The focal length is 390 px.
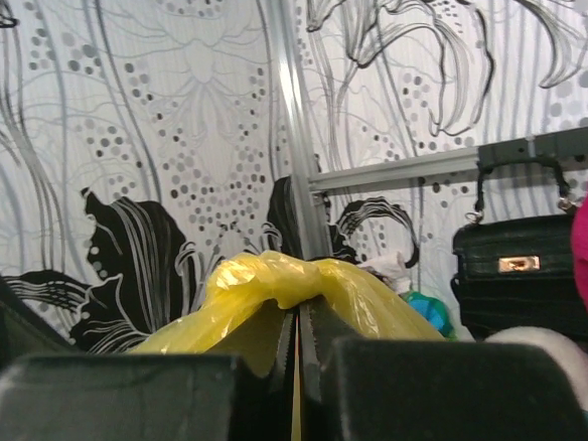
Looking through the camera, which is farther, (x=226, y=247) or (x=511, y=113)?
(x=226, y=247)

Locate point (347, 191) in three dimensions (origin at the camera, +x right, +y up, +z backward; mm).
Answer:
(103, 54, -753)

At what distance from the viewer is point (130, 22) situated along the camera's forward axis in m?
0.621

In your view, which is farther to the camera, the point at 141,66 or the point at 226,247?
the point at 226,247

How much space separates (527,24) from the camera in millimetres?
471

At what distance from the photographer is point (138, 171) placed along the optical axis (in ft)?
2.062

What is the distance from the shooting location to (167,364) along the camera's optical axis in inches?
1.30

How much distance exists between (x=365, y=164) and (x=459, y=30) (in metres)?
0.251

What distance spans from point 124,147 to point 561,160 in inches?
23.65

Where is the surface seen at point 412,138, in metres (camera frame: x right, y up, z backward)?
(0.188, 0.130, -0.623)

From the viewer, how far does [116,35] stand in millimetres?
607

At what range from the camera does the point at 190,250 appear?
0.684 meters

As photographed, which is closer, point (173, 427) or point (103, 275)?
point (173, 427)

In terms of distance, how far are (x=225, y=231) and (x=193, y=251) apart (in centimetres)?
7.0

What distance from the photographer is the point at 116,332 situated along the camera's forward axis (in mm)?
606

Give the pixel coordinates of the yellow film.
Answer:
[284, 285]

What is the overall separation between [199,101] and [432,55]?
387mm

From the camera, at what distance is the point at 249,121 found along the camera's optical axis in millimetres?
757
